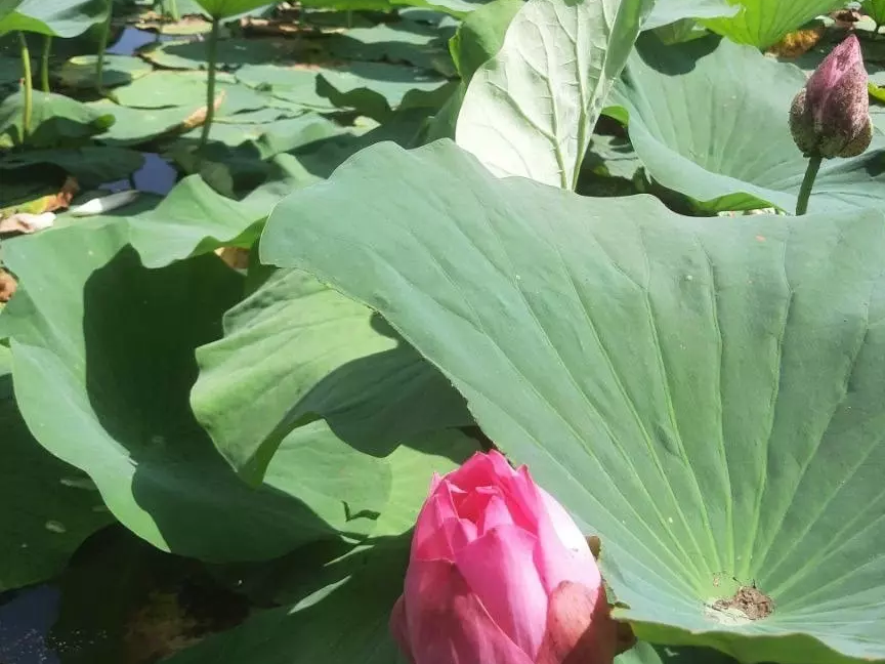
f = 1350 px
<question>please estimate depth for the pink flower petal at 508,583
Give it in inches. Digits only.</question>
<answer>20.2</answer>
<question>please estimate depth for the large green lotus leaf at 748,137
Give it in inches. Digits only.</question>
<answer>48.4</answer>
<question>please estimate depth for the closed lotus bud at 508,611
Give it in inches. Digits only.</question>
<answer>20.3</answer>
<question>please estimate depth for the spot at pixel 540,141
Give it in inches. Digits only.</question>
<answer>34.6</answer>
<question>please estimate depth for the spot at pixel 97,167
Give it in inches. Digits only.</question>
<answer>55.8</answer>
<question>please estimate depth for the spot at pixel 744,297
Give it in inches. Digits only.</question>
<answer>27.0</answer>
